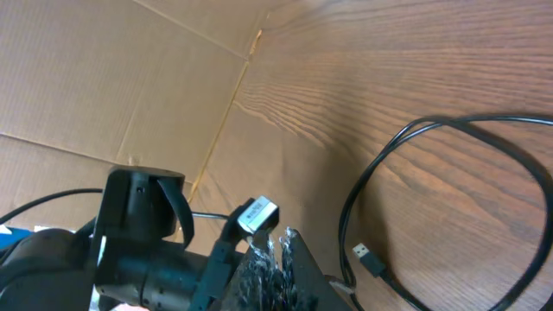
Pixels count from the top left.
- I want to know how far the surface at column 251, row 142 is from the camera. (Unit: centimeters)
- Around 59.3 cm
- What's the depth to the surface at column 425, row 125, in centimeters?
- Around 27.0 cm
- The surface at column 371, row 298 — depth, in centimeters?
- Around 26.1 cm
- Can you tell how much farther the camera is from the surface at column 391, row 61 than from the surface at column 42, row 257, in centimeters?
- Around 12.7 cm
